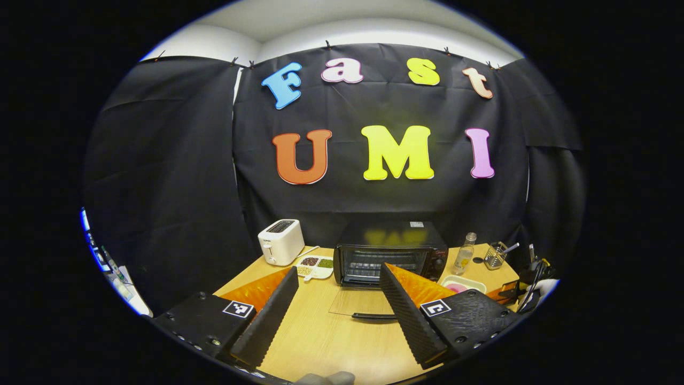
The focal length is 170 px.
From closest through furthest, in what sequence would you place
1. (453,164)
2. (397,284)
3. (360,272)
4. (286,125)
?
(397,284) < (360,272) < (453,164) < (286,125)

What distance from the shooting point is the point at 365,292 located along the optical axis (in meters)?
0.450

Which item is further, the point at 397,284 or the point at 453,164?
the point at 453,164

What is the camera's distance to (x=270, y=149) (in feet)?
2.545

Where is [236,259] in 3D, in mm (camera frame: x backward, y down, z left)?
(-738, 385, 560)

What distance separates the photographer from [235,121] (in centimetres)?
72.4

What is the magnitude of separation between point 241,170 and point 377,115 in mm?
735

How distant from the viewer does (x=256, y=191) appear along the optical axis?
0.800 meters

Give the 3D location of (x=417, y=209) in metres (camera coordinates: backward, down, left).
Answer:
(-0.717, 0.065, -0.347)

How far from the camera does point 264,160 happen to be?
30.56 inches

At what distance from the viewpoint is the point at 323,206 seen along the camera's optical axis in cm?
78.5

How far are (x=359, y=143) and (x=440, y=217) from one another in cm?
54.1

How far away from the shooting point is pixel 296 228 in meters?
0.692

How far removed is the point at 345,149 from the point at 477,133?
2.247 feet

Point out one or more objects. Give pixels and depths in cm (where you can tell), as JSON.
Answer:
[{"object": "clear bottle", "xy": [465, 254]}, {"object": "wooden table", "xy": [331, 343]}, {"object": "white dish", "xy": [461, 284], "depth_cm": 38.2}, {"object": "divided snack dish", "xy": [315, 266], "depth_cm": 58.3}, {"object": "white toaster", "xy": [280, 241], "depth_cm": 57.0}, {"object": "wire basket", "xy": [496, 255]}]

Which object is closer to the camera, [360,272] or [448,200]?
[360,272]

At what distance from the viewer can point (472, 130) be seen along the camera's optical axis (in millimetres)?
589

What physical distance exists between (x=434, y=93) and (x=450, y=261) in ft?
2.858
